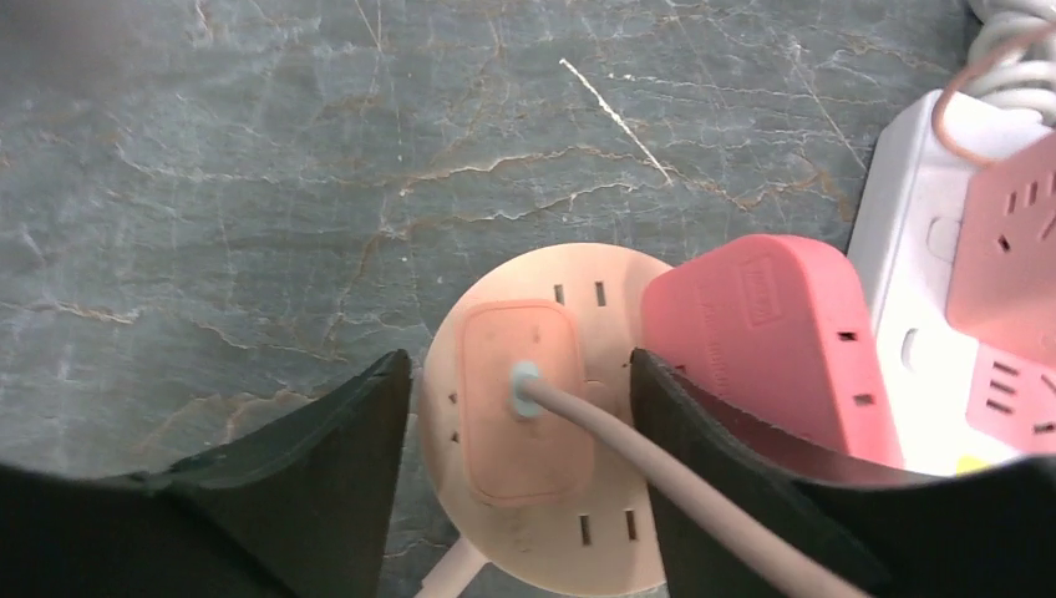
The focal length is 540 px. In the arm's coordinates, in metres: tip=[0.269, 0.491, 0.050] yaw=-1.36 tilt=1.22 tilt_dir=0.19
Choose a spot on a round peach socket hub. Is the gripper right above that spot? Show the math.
Round peach socket hub: pixel (536, 280)
Where the gripper would land: (521, 362)
Offset right in the image ≈ 0.003 m
Offset up in the image ≈ 0.019 m
Image right, in the arm's axes = (cos(yaw), sin(yaw)) = (cos(-1.36), sin(-1.36)) = (0.209, -0.978)
Image up, in the arm's axes = (-sin(yaw), cos(yaw)) = (0.978, 0.209)
Move = offset right · image right + offset up · image up = 0.003 · (0.209, -0.978) + 0.019 · (0.978, 0.209) = (0.019, 0.001) m
Target = tip + move = (0.269, 0.491) + (0.019, 0.001) = (0.288, 0.492) m
Distance to move = √(0.019² + 0.001²) = 0.019 m
Lined up (within 0.02 m)? 0.019 < 0.02, so yes
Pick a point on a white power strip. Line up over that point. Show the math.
White power strip: pixel (909, 249)
Where the gripper would land: (521, 362)
Offset right in the image ≈ 0.127 m
Offset up in the image ≈ 0.040 m
Image right, in the arm's axes = (cos(yaw), sin(yaw)) = (cos(-1.36), sin(-1.36)) = (0.209, -0.978)
Image up, in the arm's axes = (-sin(yaw), cos(yaw)) = (0.978, 0.209)
Move = offset right · image right + offset up · image up = 0.127 · (0.209, -0.978) + 0.040 · (0.978, 0.209) = (0.066, -0.116) m
Target = tip + move = (0.269, 0.491) + (0.066, -0.116) = (0.335, 0.375) m
Distance to move = √(0.066² + (-0.116)²) = 0.133 m
Lined up before moving (within 0.02 m)? 0.133 ≥ 0.02, so no
